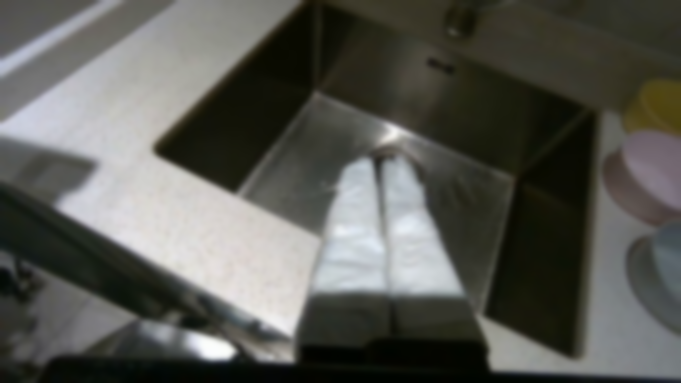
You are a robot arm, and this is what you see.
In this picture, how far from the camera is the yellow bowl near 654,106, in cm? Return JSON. {"result_cm": 48.8}
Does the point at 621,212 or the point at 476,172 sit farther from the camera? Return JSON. {"result": "point at 476,172"}
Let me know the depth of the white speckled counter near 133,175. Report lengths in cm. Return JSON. {"result_cm": 37.2}
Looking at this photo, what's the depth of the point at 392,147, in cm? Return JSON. {"result_cm": 70.1}
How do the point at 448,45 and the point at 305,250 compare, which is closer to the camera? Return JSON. {"result": "point at 305,250"}
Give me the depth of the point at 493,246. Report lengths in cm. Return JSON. {"result_cm": 61.7}
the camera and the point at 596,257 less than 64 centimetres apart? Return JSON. {"result": true}
